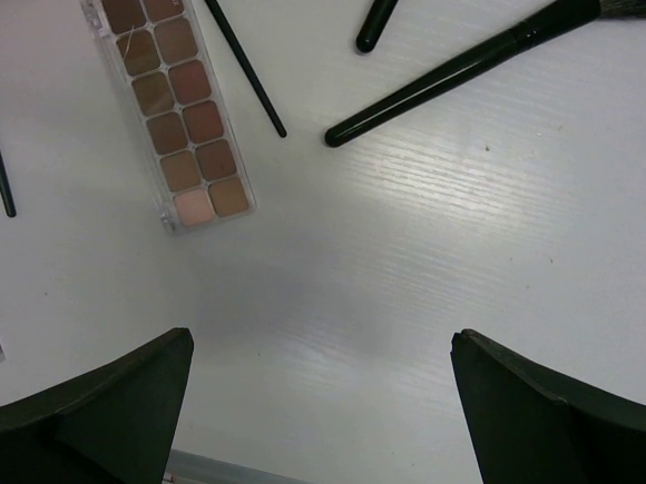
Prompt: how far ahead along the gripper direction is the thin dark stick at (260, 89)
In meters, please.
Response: 0.146

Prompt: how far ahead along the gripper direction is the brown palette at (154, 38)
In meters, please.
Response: 0.160

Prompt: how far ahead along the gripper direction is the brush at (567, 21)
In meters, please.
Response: 0.157

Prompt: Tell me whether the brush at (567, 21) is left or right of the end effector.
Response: right

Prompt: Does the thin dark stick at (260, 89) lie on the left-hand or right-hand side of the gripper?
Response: left

